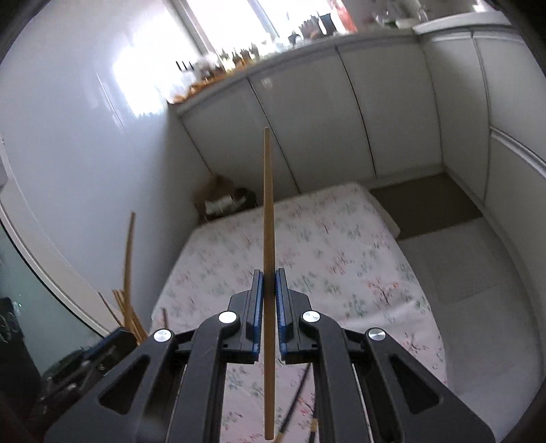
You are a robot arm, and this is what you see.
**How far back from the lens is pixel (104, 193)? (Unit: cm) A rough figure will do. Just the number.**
51

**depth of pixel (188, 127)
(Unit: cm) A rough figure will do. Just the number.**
92

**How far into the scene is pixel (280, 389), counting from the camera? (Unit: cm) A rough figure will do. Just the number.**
24

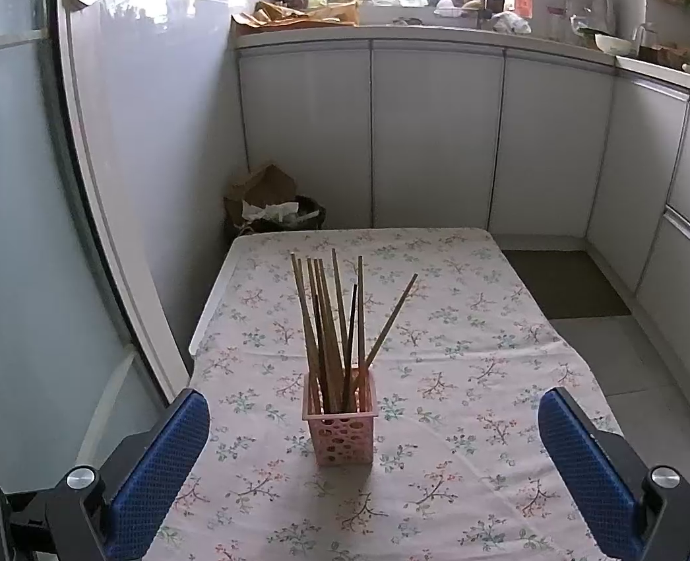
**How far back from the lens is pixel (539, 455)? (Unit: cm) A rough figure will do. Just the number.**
43

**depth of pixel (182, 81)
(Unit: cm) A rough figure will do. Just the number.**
76

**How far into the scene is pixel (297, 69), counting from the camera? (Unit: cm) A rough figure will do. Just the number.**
108

